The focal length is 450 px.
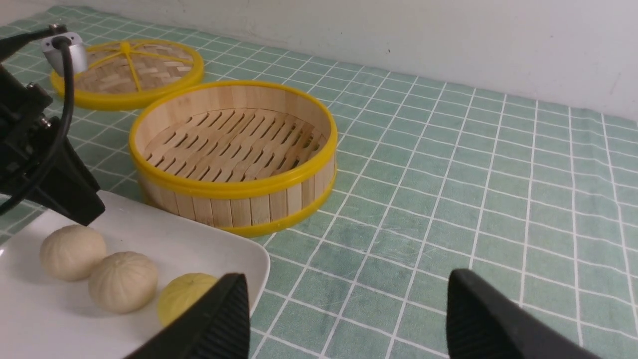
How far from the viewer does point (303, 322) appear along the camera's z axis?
0.382 m

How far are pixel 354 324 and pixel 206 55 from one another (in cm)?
60.1

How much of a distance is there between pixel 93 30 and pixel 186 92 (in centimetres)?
46.1

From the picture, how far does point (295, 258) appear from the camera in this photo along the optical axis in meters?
0.438

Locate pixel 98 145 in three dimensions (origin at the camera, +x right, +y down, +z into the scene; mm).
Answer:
(-290, -53, 572)

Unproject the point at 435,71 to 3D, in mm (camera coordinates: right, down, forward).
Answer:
(178, -195, 759)

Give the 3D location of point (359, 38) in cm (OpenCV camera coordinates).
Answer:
(5.2, -25.5, 77.3)

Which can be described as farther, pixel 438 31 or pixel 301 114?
pixel 438 31

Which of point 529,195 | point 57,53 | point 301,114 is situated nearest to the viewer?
point 57,53

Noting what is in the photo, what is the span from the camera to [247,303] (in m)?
0.115

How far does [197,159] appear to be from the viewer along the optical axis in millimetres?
512

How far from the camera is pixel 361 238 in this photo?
46.4 cm

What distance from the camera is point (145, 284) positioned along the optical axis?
0.371 metres

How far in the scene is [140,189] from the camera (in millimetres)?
486

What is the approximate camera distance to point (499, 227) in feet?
1.597

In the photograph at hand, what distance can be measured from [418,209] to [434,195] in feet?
0.113

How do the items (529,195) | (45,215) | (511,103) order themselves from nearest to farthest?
(45,215) → (529,195) → (511,103)

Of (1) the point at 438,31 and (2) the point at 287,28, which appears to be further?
(2) the point at 287,28

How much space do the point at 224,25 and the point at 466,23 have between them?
1.453 ft

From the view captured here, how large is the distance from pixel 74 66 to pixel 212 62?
18.01 inches

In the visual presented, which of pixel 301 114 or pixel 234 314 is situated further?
pixel 301 114

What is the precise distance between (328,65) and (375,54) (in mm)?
83

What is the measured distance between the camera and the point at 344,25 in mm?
769
